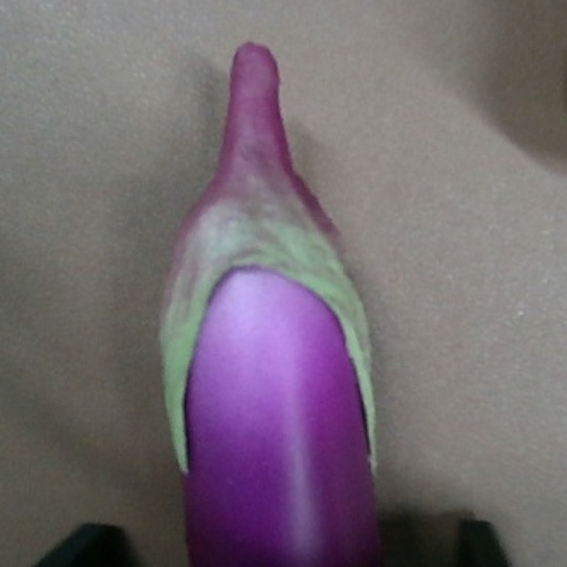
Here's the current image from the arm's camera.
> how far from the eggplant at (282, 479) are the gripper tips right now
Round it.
Distance is 7 cm.
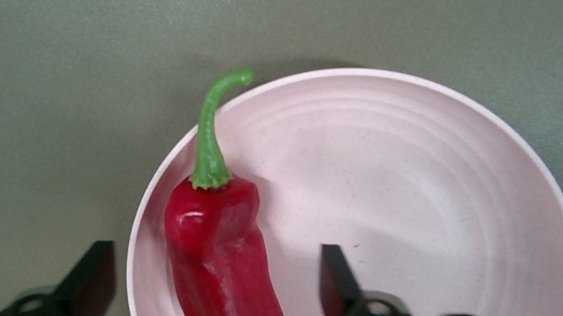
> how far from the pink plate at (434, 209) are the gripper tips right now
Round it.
Distance is 11 cm.
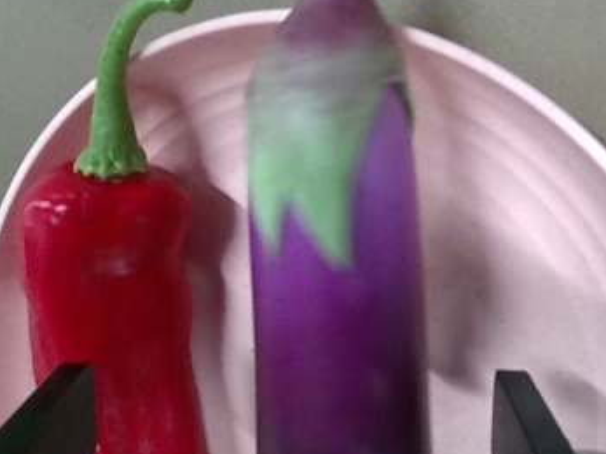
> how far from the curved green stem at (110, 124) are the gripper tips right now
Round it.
Distance is 8 cm.
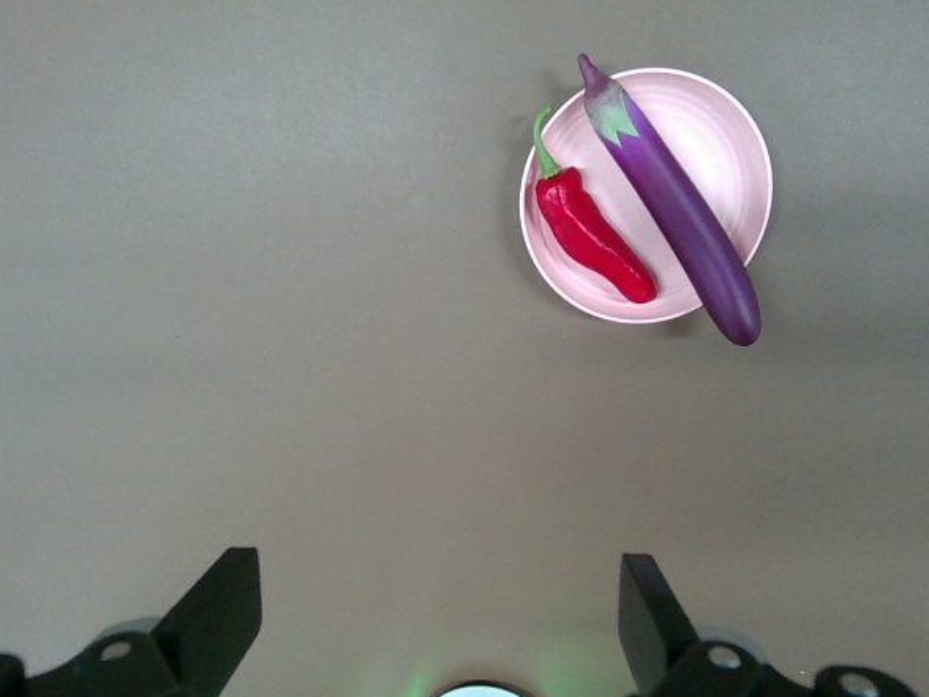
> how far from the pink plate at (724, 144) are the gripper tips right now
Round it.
Distance is 45 cm.
